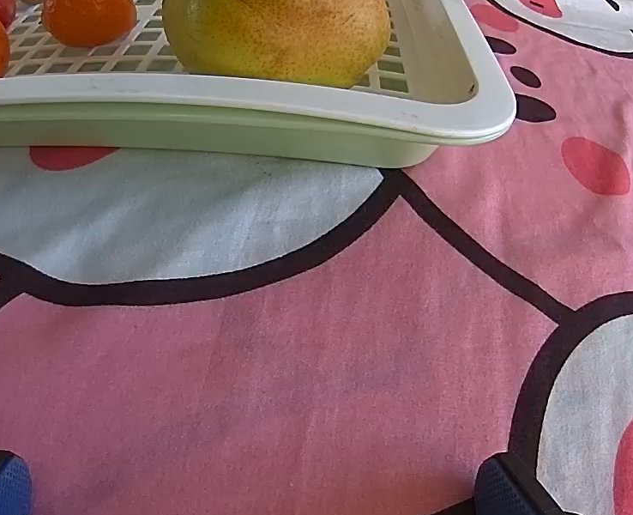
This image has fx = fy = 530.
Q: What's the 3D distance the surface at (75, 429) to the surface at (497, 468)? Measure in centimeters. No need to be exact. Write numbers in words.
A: Ten centimetres
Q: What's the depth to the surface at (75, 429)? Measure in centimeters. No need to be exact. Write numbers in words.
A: Eleven centimetres
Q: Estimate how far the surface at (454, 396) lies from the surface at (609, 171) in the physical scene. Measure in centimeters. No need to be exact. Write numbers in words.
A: Fourteen centimetres
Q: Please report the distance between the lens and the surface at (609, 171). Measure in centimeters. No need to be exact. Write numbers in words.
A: Twenty centimetres
